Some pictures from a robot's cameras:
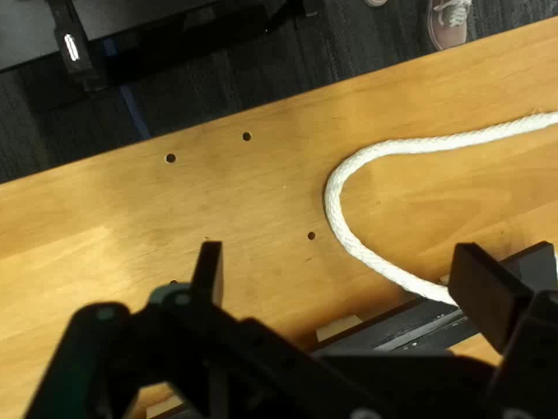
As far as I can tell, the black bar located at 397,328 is 0.495 metres from the camera.
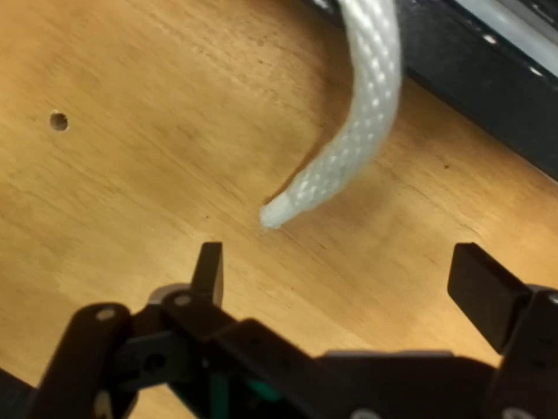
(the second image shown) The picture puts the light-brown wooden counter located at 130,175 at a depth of 0.229 metres.
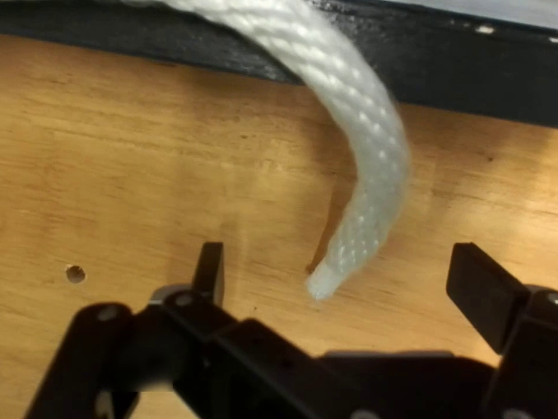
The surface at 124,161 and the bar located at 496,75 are 0.155 metres apart.
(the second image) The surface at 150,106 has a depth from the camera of 0.221 metres.
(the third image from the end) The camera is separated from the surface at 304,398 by 0.073 metres.
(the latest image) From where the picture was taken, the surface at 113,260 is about 0.210 metres away.
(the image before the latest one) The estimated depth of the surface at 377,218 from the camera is 0.239 metres.
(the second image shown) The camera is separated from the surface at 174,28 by 0.211 metres.
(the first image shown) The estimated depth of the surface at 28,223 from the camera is 0.403 metres.
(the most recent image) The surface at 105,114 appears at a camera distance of 0.194 metres.
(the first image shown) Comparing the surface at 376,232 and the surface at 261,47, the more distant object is the surface at 261,47.
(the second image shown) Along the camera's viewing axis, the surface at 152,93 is 0.219 metres out.
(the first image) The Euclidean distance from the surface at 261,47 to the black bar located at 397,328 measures 0.955 metres.
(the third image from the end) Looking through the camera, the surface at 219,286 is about 0.138 metres away.
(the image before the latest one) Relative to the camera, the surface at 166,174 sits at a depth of 0.230 metres.
